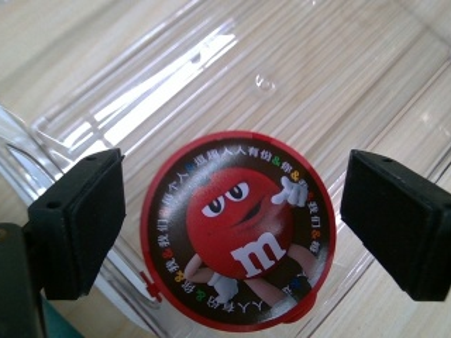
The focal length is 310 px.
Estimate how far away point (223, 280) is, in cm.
8.2
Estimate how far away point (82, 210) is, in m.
0.072
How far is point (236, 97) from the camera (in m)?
0.194
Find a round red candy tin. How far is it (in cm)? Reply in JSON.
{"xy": [238, 221], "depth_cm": 8.5}
